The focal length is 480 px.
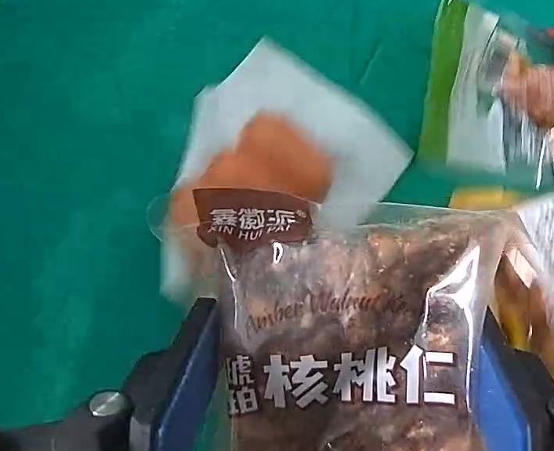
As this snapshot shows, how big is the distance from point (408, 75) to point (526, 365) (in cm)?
11.5

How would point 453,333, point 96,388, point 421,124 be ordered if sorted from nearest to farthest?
point 453,333, point 96,388, point 421,124

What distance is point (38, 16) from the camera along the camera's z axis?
16.3 cm

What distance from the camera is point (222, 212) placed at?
118 mm

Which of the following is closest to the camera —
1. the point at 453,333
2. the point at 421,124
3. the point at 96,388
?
the point at 453,333

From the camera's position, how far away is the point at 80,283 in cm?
14.0

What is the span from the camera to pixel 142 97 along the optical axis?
0.514ft

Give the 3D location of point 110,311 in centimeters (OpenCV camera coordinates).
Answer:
(-5.1, 2.6, 13.8)

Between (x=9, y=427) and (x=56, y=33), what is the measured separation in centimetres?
14.0

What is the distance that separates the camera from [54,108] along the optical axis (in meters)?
0.154

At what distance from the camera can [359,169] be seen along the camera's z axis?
153 millimetres

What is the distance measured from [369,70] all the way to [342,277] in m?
0.089

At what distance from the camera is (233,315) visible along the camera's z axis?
110 millimetres

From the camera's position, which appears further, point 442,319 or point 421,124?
point 421,124

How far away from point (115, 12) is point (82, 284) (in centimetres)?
10.1

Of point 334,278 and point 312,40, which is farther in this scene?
point 312,40

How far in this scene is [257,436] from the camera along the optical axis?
102 mm

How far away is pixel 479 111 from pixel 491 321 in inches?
3.56

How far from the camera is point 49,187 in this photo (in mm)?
147

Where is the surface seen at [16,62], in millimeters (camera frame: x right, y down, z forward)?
(-102, -59, 157)

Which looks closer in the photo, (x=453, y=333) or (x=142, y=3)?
(x=453, y=333)

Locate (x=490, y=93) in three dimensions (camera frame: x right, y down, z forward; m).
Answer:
(0.077, -0.047, 0.158)

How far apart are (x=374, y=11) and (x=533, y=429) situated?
6.18 inches
